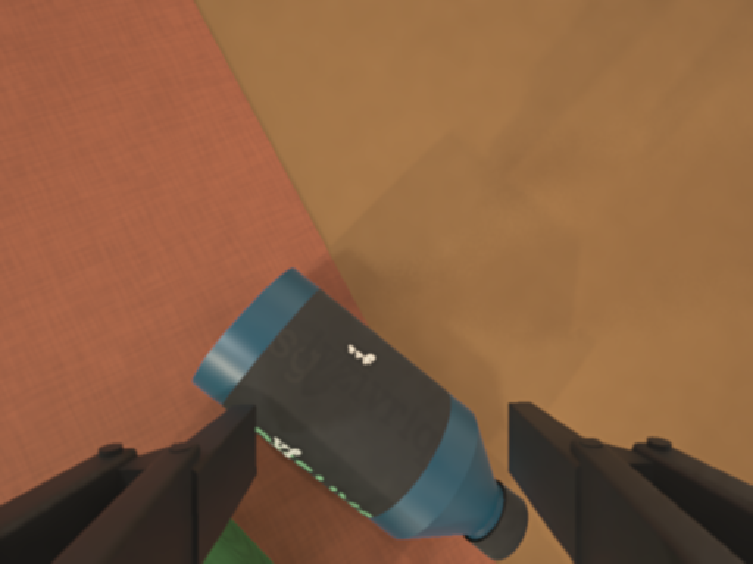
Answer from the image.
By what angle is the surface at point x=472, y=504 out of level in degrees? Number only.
33
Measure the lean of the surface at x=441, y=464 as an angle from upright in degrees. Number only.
83
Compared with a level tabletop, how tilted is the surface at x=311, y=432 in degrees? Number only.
31
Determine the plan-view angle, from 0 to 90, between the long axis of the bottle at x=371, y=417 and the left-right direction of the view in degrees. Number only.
38
